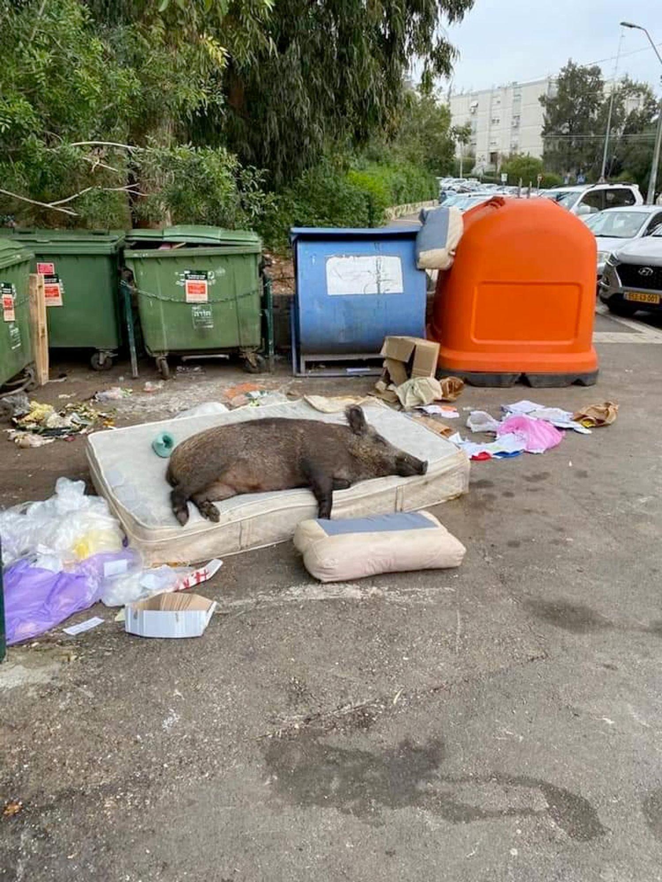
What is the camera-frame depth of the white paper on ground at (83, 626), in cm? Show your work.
Edge pixels: (64, 634), (103, 619)
Actual size parallel to the image plane ≈ 18.8 cm
Size in the image = √((103 - 64)² + (634 - 619)²) = 42 px
Focal length ≈ 710 px
Depth = focal length · actual size / size in the image = 710 · 18.8 / 42 = 317.8 cm
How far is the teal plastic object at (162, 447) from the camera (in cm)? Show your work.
Edge pixels: (164, 432), (164, 458)
Actual size parallel to the image plane ≈ 16.5 cm
Size in the image = 458 - 432 = 26 px
Depth = focal length · actual size / size in the image = 710 · 16.5 / 26 = 450.6 cm
